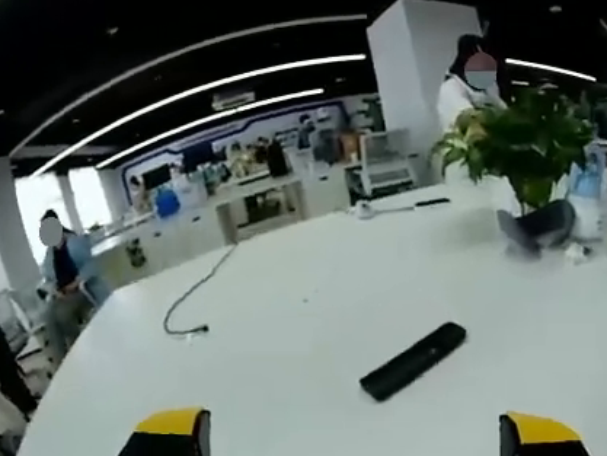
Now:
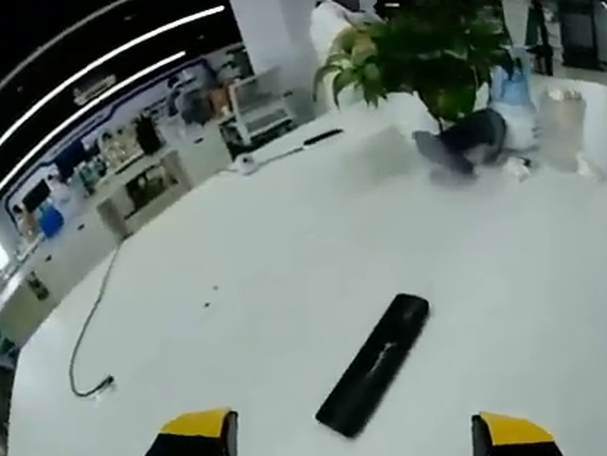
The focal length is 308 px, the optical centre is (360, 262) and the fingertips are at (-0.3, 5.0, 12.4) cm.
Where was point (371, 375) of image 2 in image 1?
[410, 366]
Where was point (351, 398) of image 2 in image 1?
[392, 377]
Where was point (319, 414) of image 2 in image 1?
[363, 379]
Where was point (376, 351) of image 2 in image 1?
[419, 352]
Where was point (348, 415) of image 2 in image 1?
[384, 385]
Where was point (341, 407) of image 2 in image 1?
[381, 379]
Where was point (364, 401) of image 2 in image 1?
[400, 381]
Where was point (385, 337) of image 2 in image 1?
[429, 345]
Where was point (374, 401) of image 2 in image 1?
[406, 383]
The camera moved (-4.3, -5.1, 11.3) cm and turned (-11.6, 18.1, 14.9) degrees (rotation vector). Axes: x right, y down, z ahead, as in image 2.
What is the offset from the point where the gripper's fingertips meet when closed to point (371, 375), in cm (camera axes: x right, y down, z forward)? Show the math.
In image 1: (410, 366)
Lens distortion: small
Corrected for the turn = (410, 366) rotated by (11.6, -18.1, -14.9) degrees = (329, 297)
Parallax in y = 297 − 375 = -78 px
Pixels from centre = 297 − 262 = 35 px
Depth = (focal length × move down − pixels from centre × move ahead) ÷ parallax = (308 × (-5.1) − 35 × 11.3) ÷ (-78) = (-1570.8 − 395.5) ÷ (-78) = -1966.3 ÷ (-78) = 25.2 cm
Right of the camera ≈ 1.0 cm
Down from the camera ≈ 9.7 cm
Offset = (right, down, depth) − fingertips = (1.0, 9.7, 25.2) − (-0.3, 5.0, 12.4) = (1.3, 4.7, 12.8) cm
Between the fingers? no
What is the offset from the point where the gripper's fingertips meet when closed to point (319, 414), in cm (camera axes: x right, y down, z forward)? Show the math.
In image 1: (363, 379)
Lens distortion: too large to triangulate
Estimated depth ≈ 23.2 cm
Right of the camera ≈ -3.4 cm
Down from the camera ≈ 12.6 cm
Offset = (right, down, depth) − fingertips = (-3.4, 12.6, 23.2) − (-0.3, 5.0, 12.4) = (-3.1, 7.6, 10.8) cm
Between the fingers? no
